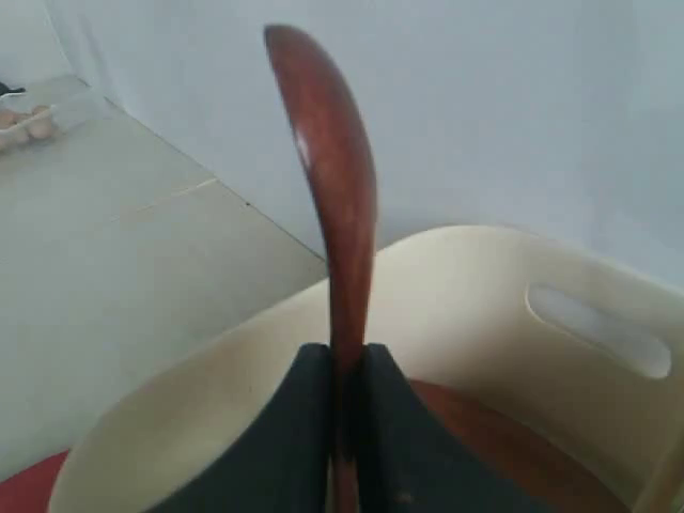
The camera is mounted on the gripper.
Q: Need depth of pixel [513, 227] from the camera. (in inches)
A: Looks like 11.8 in.
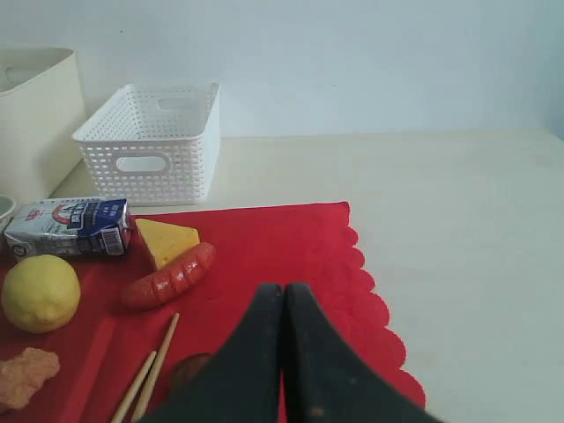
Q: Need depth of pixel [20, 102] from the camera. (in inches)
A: Looks like 18.3 in.
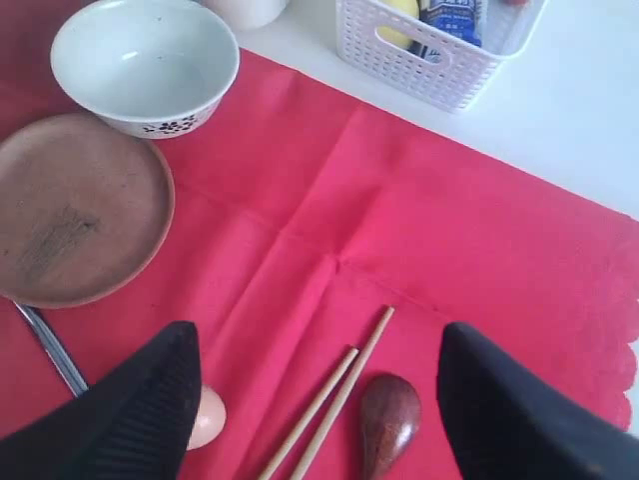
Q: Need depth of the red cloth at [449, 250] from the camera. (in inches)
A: Looks like 14.7 in.
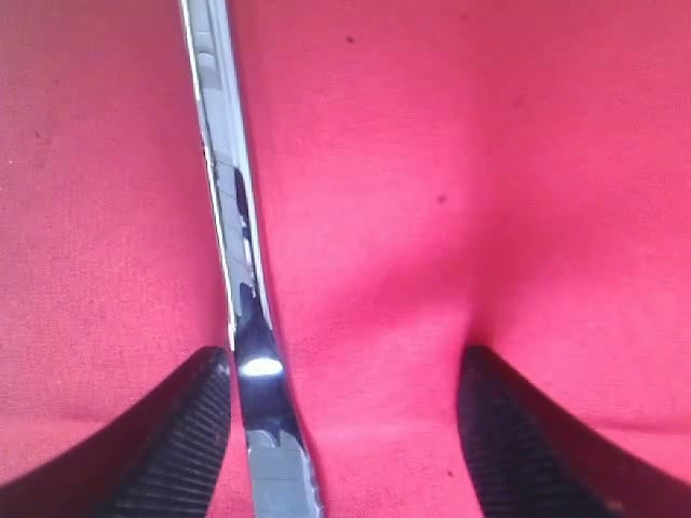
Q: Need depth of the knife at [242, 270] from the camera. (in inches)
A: Looks like 4.7 in.
